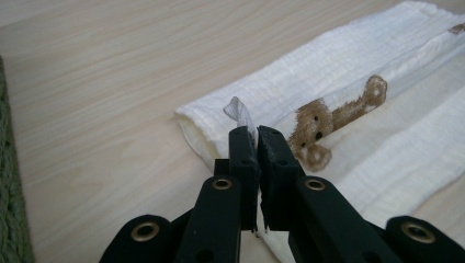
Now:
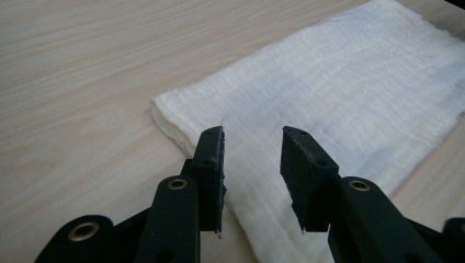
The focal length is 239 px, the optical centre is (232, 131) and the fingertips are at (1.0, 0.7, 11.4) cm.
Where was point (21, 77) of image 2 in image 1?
[73, 105]
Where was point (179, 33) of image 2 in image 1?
[208, 55]
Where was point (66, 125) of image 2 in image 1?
[110, 148]
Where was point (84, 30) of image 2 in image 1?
[125, 58]
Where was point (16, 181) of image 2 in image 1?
[72, 200]
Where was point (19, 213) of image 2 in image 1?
[74, 228]
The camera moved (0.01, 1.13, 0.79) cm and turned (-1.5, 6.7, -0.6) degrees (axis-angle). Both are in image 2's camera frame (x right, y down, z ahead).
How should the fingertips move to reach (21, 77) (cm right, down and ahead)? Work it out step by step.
In image 1: (73, 105)
Lens distortion: small
Corrected for the turn = (73, 105) rotated by (1.5, -6.7, 0.6) degrees = (29, 94)
Shift in y = 94 - 77 = 17 px
Pixels from centre = 94 - 131 = -37 px
Depth = (focal length · move down - pixels from centre · move ahead) / shift = (239 · 1.13 - (-37) · 0.79) / 17 = (270.07 - (-29.23)) / 17 = 299.3 / 17 = 17.6 cm
Right of the camera ≈ -15.7 cm
Down from the camera ≈ -4.1 cm
From the fingertips = (right, down, depth) - fingertips = (-15.7, -4.1, 17.6) - (1.0, 0.7, 11.4) = (-16.7, -4.8, 6.2) cm
Would the fingertips close on that exact spot? no
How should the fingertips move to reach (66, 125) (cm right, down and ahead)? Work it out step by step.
In image 1: (110, 148)
Lens distortion: small
Corrected for the turn = (110, 148) rotated by (1.5, -6.7, 0.6) degrees = (72, 141)
Shift in y = 141 - 125 = 16 px
Pixels from centre = 141 - 131 = 10 px
Depth = (focal length · move down - pixels from centre · move ahead) / shift = (239 · 1.13 - 10 · 0.79) / 16 = (270.07 - 7.9) / 16 = 262.17 / 16 = 16.4 cm
Right of the camera = (x - centre x) · depth / focal length = (66 - 232) · 16.4 / 239 = -11.4 cm
Down from the camera = (y - centre y) · depth / focal length = (125 - 131) · 16.4 / 239 = -0.4 cm
From the fingertips = (right, down, depth) - fingertips = (-11.4, -0.4, 16.4) - (1.0, 0.7, 11.4) = (-12.4, -1.1, 5.0) cm
Would the fingertips close on that exact spot? no
